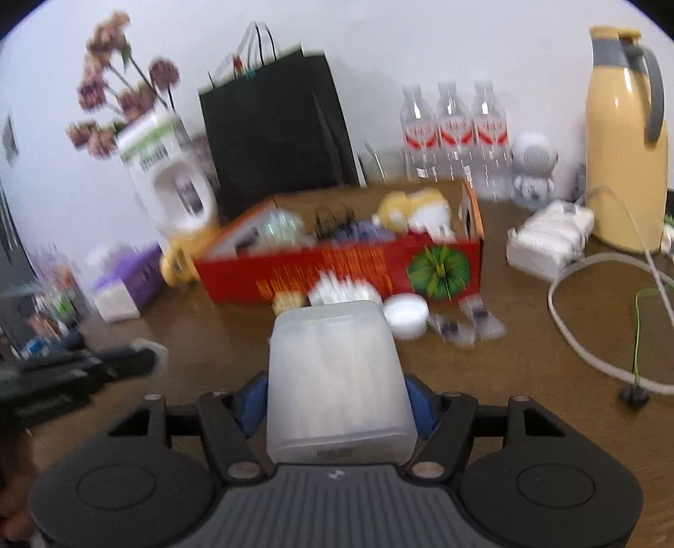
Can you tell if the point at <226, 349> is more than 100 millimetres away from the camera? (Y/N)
Y
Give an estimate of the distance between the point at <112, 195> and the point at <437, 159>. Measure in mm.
1051 millimetres
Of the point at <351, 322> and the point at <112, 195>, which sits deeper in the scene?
the point at <112, 195>
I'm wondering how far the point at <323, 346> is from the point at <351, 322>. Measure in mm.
18 millimetres
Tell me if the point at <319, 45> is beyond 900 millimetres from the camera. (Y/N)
N
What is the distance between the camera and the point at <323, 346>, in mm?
129 millimetres
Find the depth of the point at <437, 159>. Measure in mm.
476 millimetres
